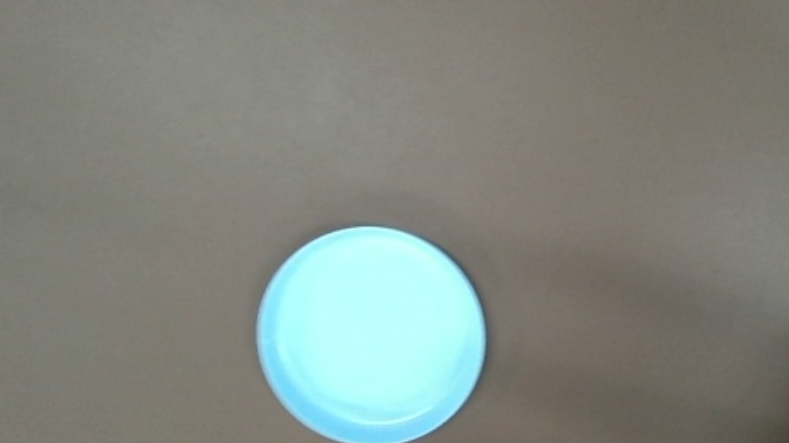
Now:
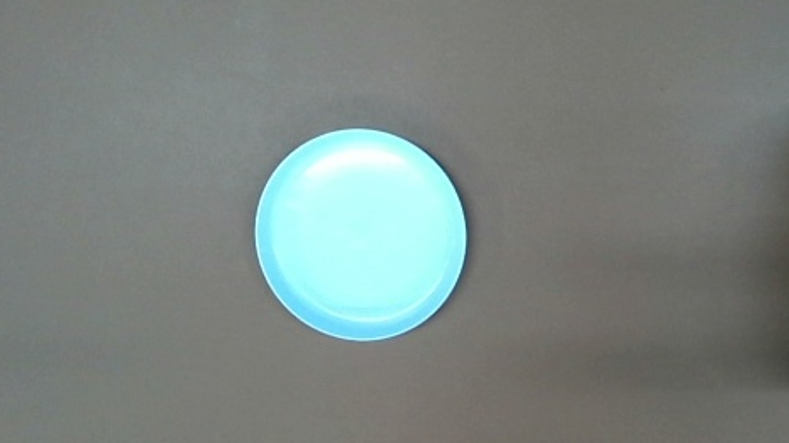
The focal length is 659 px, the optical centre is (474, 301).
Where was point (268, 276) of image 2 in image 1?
[265, 350]
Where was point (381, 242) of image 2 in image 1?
[391, 345]
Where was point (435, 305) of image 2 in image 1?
[429, 424]
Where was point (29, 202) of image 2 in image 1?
[34, 204]
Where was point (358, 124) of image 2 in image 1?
[397, 223]
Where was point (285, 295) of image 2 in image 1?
[277, 373]
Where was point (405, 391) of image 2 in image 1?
out of view
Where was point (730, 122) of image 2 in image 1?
[773, 320]
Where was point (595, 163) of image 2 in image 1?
[629, 324]
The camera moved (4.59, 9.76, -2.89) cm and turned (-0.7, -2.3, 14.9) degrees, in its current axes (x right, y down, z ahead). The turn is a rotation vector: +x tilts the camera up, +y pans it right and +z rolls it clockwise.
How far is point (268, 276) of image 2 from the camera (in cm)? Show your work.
In image 1: (265, 350)
Lens distortion: small
With the camera's turn undone = (265, 350) rotated by (0.7, 2.3, -14.9) degrees = (312, 390)
Parallax in y = 390 - 276 = 114 px
Pixels from centre = 390 - 301 = 89 px
Depth = (focal length * move down - pixels from centre * move ahead) / parallax = (659 * 9.76 - 89 * (-2.89)) / 114 = (6431.84 - (-257.21)) / 114 = 6689.05 / 114 = 58.7 cm
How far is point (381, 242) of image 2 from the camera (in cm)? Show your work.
In image 1: (391, 345)
Lens distortion: small
With the camera's turn undone = (391, 345) rotated by (0.7, 2.3, -14.9) degrees = (430, 353)
Parallax in y = 353 - 242 = 111 px
Pixels from centre = 353 - 301 = 52 px
Depth = (focal length * move down - pixels from centre * move ahead) / parallax = (659 * 9.76 - 52 * (-2.89)) / 111 = (6431.84 - (-150.28)) / 111 = 6582.12 / 111 = 59.3 cm
